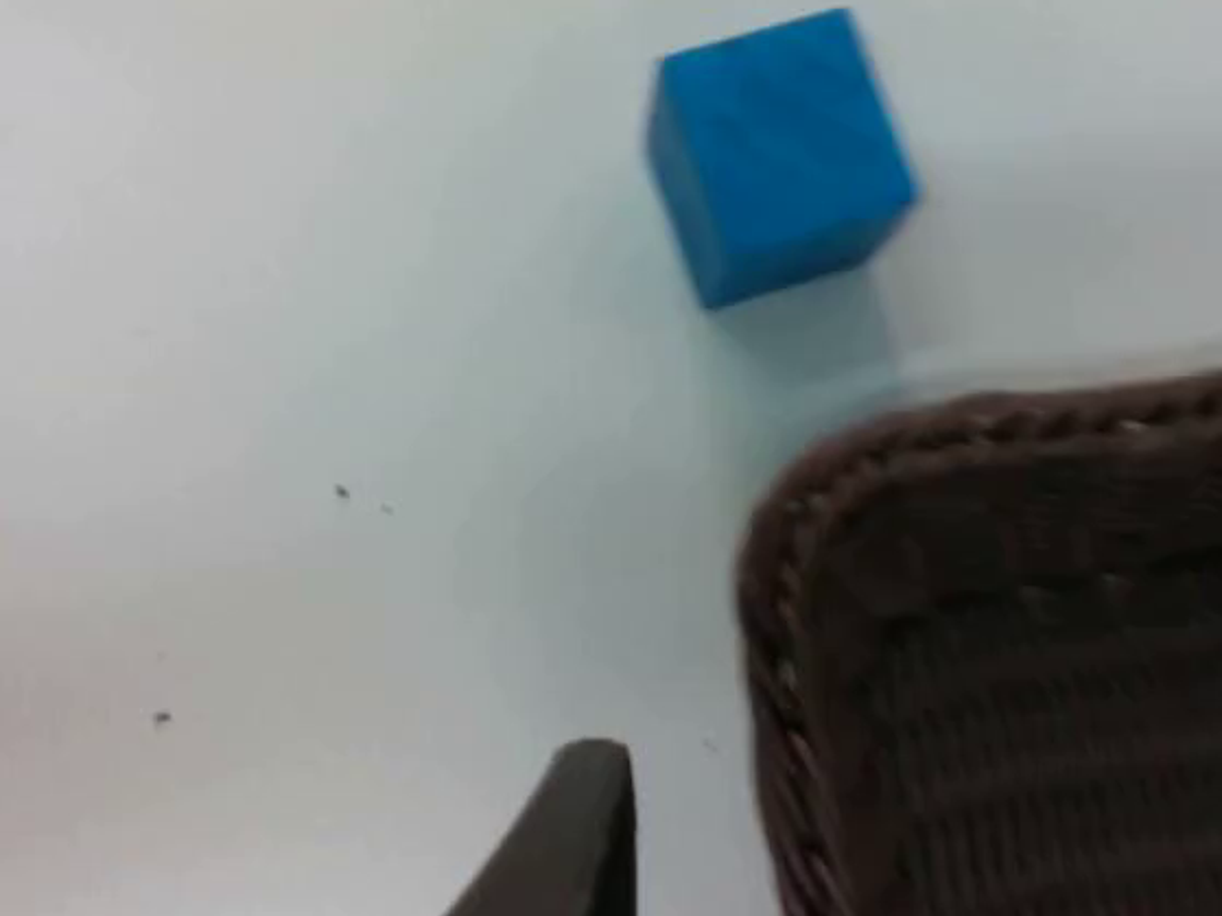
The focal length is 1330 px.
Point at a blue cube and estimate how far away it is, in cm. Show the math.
Position in the image: (781, 154)
Edges: (739, 36), (815, 278)
Span in the image = √((815 − 739)² + (278 − 36)²) = 254 px
True span ≈ 6.3 cm
Depth = focal length × true span ÷ span in the image = 1330 × 6.3 ÷ 254 = 33.0 cm
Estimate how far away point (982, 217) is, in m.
0.364
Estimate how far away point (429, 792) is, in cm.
31.8
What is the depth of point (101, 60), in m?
0.337
